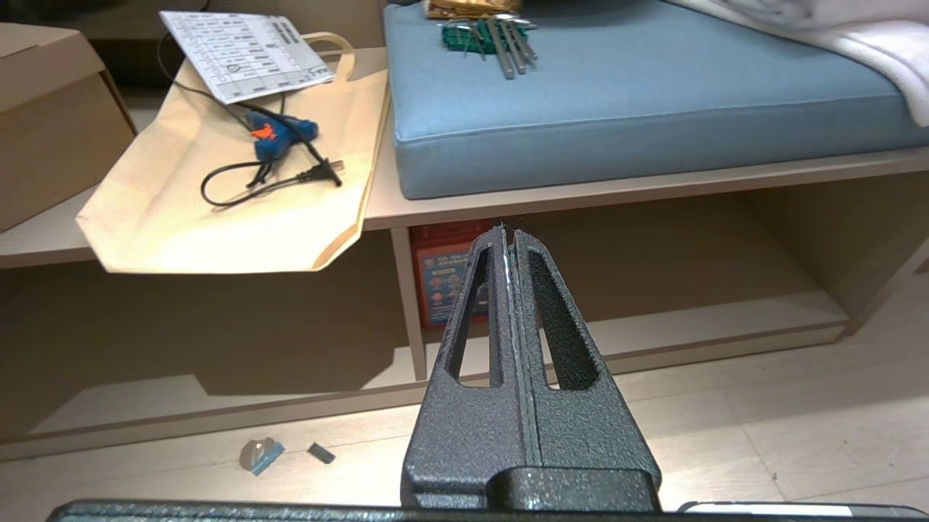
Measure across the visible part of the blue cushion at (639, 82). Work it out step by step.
True span ≈ 56.7 cm
Endpoints: (393, 103), (859, 64)
Span in pixels = sqrt((859 - 393)^2 + (103 - 64)^2) = 468 px
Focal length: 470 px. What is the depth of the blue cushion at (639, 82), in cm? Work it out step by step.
Depth = focal length * true span / span in pixels = 470 * 56.7 / 468 = 56.9 cm
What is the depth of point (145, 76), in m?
0.695
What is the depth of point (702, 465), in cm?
75.2
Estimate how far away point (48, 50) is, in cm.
48.7
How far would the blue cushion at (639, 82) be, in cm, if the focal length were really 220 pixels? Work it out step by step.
Depth = focal length * true span / span in pixels = 220 * 56.7 / 468 = 26.7 cm
